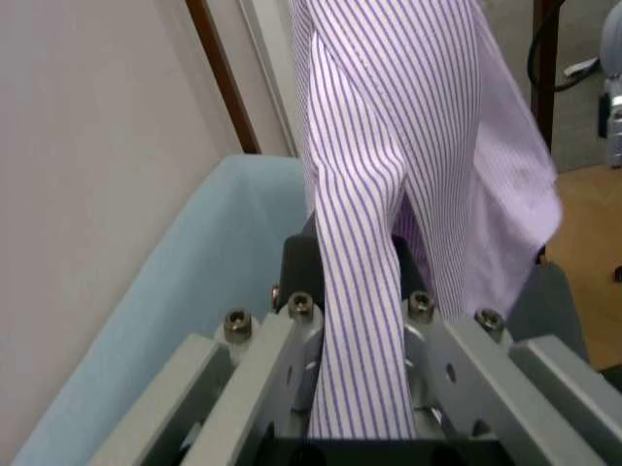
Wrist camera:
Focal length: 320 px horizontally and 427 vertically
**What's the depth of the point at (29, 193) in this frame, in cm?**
That's 45.3 cm.

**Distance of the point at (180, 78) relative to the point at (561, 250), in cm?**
approx 132.7 cm

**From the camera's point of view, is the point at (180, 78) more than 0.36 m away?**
yes

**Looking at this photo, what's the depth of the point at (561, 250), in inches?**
44.6 in.

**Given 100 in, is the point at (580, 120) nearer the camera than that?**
yes

